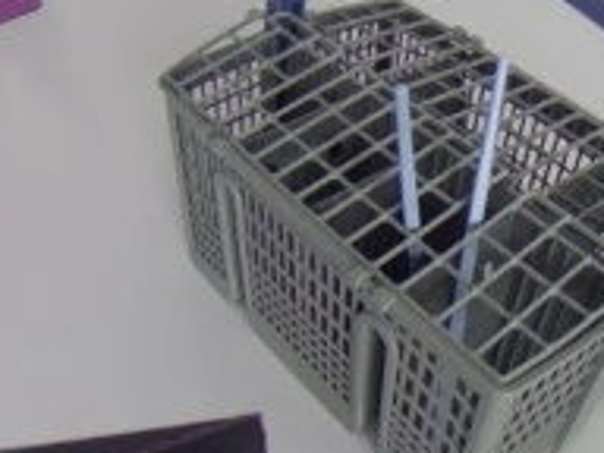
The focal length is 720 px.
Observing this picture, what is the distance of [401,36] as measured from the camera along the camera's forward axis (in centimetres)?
35.7

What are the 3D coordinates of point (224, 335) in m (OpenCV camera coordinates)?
(-0.041, 0.056, 0.371)

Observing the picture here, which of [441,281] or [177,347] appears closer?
[441,281]

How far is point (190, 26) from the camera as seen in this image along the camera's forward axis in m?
0.607

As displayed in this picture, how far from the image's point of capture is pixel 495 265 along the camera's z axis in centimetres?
24.4

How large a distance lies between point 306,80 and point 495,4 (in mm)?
404

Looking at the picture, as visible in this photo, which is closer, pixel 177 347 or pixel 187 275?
pixel 177 347

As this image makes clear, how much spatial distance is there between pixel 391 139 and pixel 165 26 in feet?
1.283

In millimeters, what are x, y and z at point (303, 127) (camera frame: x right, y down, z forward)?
(0, -40, 289)

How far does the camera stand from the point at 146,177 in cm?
46.3

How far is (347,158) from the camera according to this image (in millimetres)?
289

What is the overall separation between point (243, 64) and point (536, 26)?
0.390 meters

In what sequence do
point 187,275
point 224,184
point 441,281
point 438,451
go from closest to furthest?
point 441,281, point 438,451, point 224,184, point 187,275

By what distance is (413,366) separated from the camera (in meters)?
0.249

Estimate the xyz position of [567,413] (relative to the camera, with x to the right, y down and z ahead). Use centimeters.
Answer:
(10.8, 7.9, 27.6)

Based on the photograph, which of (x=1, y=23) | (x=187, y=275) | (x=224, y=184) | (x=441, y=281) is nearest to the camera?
(x=441, y=281)

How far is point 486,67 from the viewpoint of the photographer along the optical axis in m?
0.339

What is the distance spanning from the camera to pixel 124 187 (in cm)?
45.4

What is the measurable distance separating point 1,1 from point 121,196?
34.9 centimetres

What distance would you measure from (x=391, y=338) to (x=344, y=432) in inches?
3.88

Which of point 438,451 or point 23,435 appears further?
point 23,435

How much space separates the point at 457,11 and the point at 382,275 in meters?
0.466

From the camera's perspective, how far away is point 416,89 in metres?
0.321
